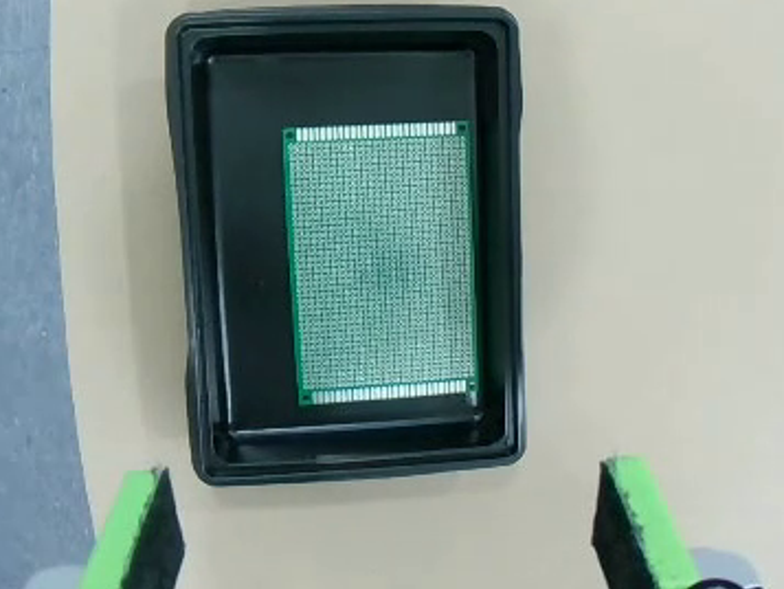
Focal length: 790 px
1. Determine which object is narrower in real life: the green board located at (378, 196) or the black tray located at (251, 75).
the green board
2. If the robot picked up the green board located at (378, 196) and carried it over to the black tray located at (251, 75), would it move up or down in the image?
up
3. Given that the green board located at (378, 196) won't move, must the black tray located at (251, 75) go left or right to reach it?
right
